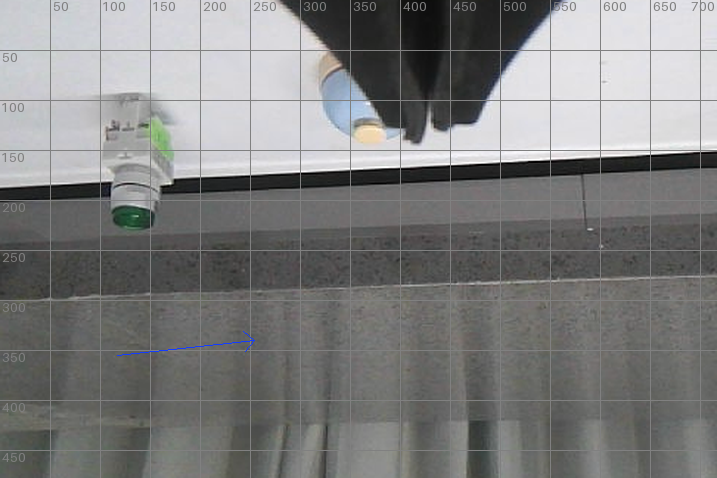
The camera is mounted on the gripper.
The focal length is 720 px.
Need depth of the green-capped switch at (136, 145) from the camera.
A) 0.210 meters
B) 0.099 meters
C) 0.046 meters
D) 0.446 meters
D
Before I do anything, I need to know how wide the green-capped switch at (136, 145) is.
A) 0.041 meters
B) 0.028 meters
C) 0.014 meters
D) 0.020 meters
A
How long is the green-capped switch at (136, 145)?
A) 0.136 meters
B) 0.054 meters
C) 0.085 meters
C
